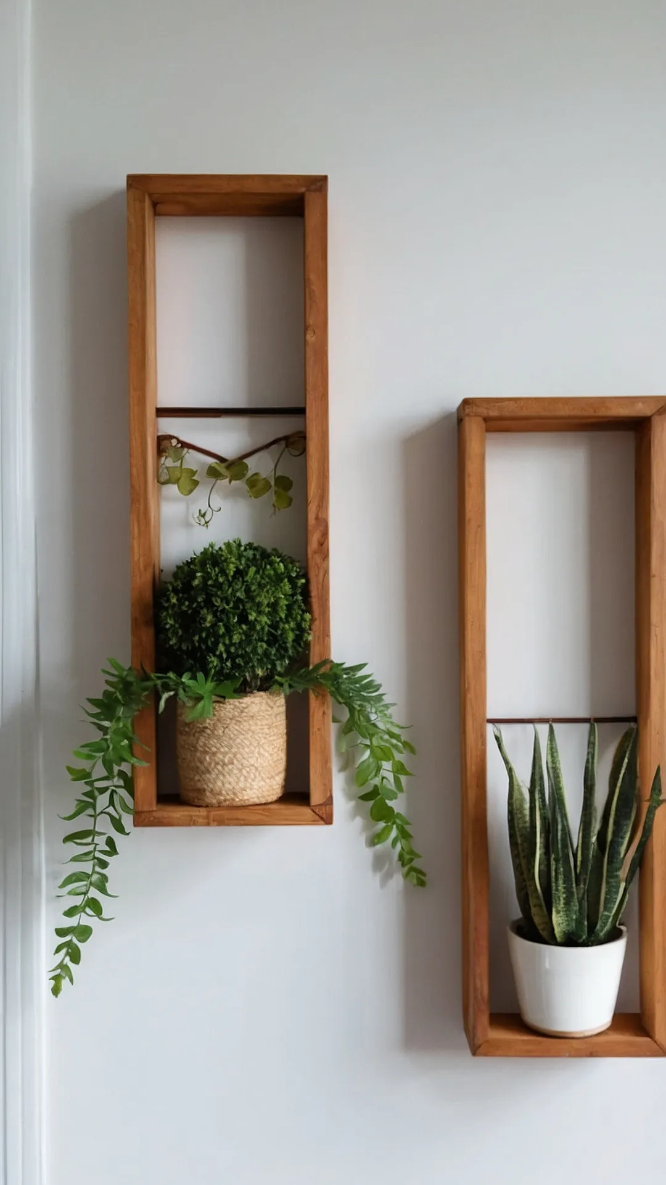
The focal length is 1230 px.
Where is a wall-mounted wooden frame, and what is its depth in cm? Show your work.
Location: (146, 459)
Edge pixels: (222, 179), (231, 824)
Size in pixels = sqrt((231 - 222)**2 + (824 - 179)**2) = 645 px
True size ~ 69.0 cm
Depth = focal length * true size / size in pixels = 1230 * 69.0 / 645 = 131.6 cm
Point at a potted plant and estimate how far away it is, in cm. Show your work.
Location: (224, 721)
Edge pixels: (50, 973), (309, 624)
Size in pixels = sqrt((309 - 50)**2 + (973 - 624)**2) = 435 px
True size ~ 45.2 cm
Depth = focal length * true size / size in pixels = 1230 * 45.2 / 435 = 127.8 cm
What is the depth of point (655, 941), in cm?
134.5
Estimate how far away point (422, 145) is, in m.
1.389
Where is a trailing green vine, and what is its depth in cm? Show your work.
Location: (198, 702)
Edge pixels: (66, 819), (390, 716)
Size in pixels = sqrt((390 - 66)**2 + (819 - 716)**2) = 340 px
True size ~ 36.1 cm
Depth = focal length * true size / size in pixels = 1230 * 36.1 / 340 = 130.6 cm
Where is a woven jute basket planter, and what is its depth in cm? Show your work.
Location: (234, 752)
Edge pixels: (181, 798), (285, 708)
Size in pixels = sqrt((285 - 181)**2 + (798 - 708)**2) = 138 px
True size ~ 14.3 cm
Depth = focal length * true size / size in pixels = 1230 * 14.3 / 138 = 127.5 cm
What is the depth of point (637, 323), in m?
1.403
